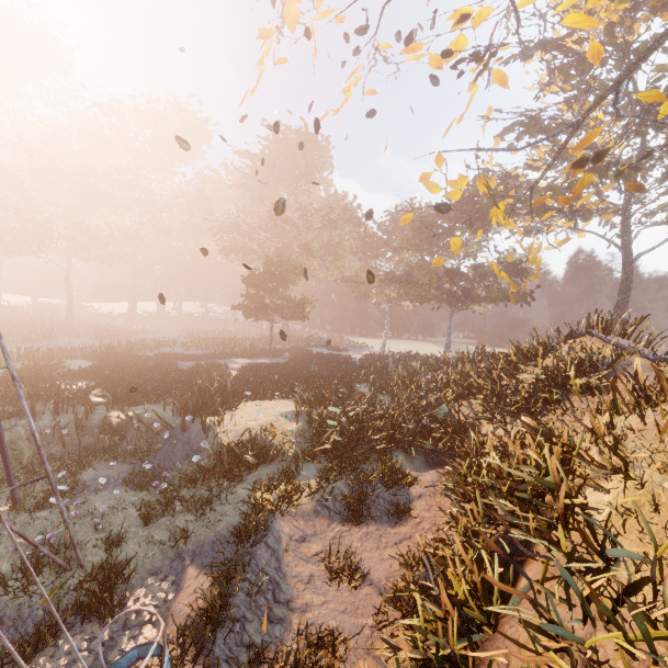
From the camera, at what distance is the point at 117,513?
896cm

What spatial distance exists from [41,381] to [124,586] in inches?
636

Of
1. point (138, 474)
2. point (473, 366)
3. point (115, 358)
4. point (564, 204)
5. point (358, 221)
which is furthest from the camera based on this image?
point (358, 221)

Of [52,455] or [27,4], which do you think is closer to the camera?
[52,455]

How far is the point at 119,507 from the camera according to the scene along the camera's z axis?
9.26 metres

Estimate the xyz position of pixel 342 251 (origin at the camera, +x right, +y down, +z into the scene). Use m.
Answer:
(1.16, -11.11, 47.63)

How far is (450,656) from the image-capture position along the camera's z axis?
16.3ft

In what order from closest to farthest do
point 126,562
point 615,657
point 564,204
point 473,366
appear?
point 615,657
point 126,562
point 564,204
point 473,366

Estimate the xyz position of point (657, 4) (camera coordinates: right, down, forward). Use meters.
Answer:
(20.19, -20.55, 22.58)

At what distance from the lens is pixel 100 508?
30.1 feet

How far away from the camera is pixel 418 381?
18.2 metres

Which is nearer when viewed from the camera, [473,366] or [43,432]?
[43,432]

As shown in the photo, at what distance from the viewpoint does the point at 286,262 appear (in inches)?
1246

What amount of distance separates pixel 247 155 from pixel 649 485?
46.0 meters

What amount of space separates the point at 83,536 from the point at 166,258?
248 feet

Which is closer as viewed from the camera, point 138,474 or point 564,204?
point 138,474

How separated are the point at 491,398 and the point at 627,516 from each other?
8.43 meters

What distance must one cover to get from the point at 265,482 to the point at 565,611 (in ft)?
26.0

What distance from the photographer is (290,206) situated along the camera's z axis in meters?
47.4

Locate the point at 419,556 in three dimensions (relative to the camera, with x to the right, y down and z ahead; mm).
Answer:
(1824, 4757, 7447)

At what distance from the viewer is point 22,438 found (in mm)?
11686

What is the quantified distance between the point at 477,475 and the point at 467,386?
744cm

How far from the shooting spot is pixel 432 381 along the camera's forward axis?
59.7 ft
